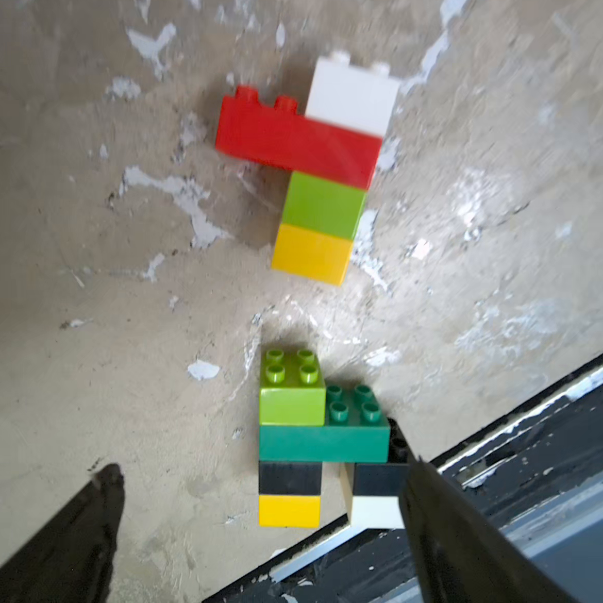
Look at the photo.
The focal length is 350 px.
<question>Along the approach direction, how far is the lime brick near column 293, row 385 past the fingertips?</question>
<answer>6.7cm</answer>
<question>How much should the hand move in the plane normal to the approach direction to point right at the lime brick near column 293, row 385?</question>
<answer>Right: 1.1cm, then down: 2.6cm</answer>
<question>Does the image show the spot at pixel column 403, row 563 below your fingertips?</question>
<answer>Yes</answer>
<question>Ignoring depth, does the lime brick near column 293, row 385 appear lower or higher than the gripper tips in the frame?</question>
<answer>Higher</answer>
